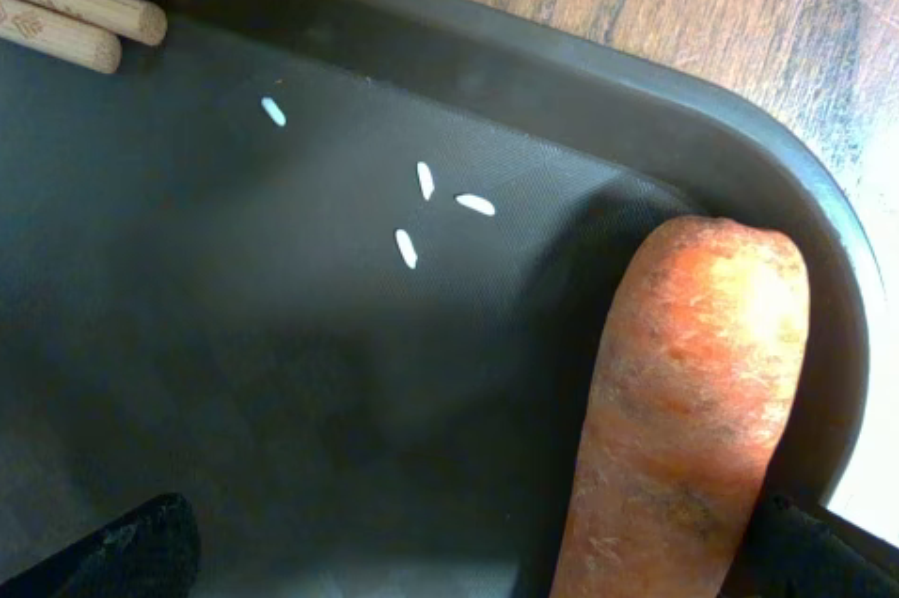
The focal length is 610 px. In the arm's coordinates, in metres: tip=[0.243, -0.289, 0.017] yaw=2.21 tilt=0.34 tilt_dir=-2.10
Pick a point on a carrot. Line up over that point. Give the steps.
Carrot: pixel (704, 335)
Spot straight below the gripper: (483, 466)
Gap right in the picture: about 0.032 m
Gap up in the picture: about 0.033 m
Picture right, in the arm's axes = (cos(yaw), sin(yaw)) = (cos(2.21), sin(2.21)) = (-0.597, 0.803)
Picture up, in the arm's axes = (-sin(yaw), cos(yaw)) = (-0.803, -0.597)
Move = gap right * picture right + gap up * picture up = 0.032 * (-0.597, 0.803) + 0.033 * (-0.803, -0.597) = (-0.046, 0.006) m
New position = tip + move = (0.243, -0.289) + (-0.046, 0.006) = (0.197, -0.283) m
Length of the move = sqrt((-0.046)^2 + 0.006^2) = 0.046 m
Already lined up (within 0.02 m)? 0.046 >= 0.02, so no
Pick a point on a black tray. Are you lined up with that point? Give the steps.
Black tray: pixel (136, 267)
Spot straight below the gripper: (483, 466)
Gap right in the picture: about -0.069 m
Gap up in the picture: about 0.038 m
Picture right, in the arm's axes = (cos(yaw), sin(yaw)) = (cos(2.21), sin(2.21)) = (-0.597, 0.803)
Picture up, in the arm's axes = (-sin(yaw), cos(yaw)) = (-0.803, -0.597)
Move = gap right * picture right + gap up * picture up = -0.069 * (-0.597, 0.803) + 0.038 * (-0.803, -0.597) = (0.011, -0.078) m
New position = tip + move = (0.243, -0.289) + (0.011, -0.078) = (0.254, -0.367) m
Length of the move = sqrt(0.011^2 + (-0.078)^2) = 0.079 m
Lined up (within 0.02 m)? 0.079 >= 0.02, so no
